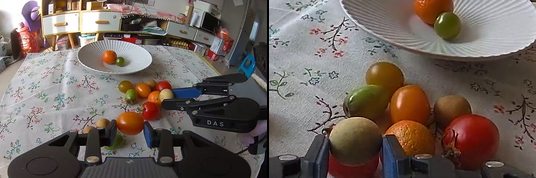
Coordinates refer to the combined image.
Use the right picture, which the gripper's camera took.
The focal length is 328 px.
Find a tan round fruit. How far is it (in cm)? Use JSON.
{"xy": [356, 140], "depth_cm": 14.6}
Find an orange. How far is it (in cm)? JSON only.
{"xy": [433, 5], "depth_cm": 32.5}
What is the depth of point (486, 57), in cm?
23.9
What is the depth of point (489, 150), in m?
0.192
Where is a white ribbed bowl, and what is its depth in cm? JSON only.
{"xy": [489, 15], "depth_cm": 33.8}
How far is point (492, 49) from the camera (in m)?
0.271
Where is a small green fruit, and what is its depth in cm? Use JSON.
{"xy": [447, 25], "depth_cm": 31.0}
